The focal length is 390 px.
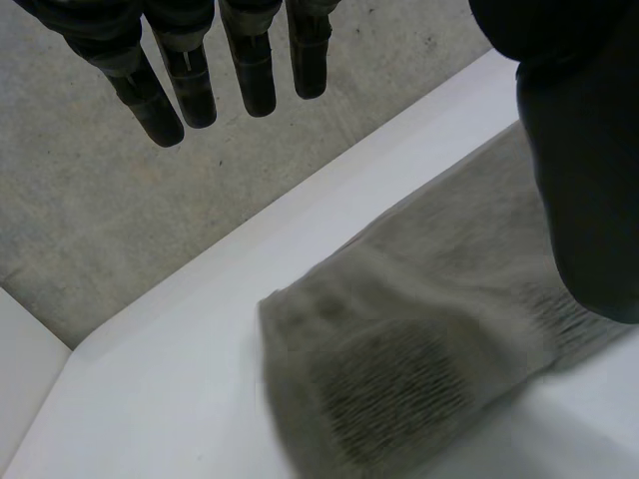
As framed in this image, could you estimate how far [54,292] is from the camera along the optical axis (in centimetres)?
58.9

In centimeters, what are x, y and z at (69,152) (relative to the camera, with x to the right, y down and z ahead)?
(-35.7, -12.9, 55.3)

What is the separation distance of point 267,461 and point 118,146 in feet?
1.723

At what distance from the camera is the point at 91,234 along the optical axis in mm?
587

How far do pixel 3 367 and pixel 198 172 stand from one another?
0.353 meters

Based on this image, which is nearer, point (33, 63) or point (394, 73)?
point (33, 63)

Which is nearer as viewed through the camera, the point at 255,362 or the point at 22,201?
the point at 255,362

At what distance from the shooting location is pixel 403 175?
44.3 centimetres

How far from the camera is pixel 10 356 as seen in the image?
48.2 cm

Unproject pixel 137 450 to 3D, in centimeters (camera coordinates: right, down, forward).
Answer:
(-13.1, 14.9, 27.8)

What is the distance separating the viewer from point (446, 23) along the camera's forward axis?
0.685 metres

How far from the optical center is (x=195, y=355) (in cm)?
35.2

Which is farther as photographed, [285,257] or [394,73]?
[394,73]

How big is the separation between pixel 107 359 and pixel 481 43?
79.4cm

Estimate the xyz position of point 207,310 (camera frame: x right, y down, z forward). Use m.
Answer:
(-0.123, 0.074, 0.424)

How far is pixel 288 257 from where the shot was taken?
422 millimetres

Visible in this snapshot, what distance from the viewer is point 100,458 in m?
0.298

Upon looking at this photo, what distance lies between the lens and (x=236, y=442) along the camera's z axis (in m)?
0.225

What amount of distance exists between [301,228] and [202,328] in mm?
164

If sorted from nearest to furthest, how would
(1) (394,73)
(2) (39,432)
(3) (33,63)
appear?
(2) (39,432), (3) (33,63), (1) (394,73)

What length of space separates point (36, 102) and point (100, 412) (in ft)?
1.397

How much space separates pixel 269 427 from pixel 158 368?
0.670 ft

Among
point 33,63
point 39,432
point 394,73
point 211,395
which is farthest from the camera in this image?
point 394,73
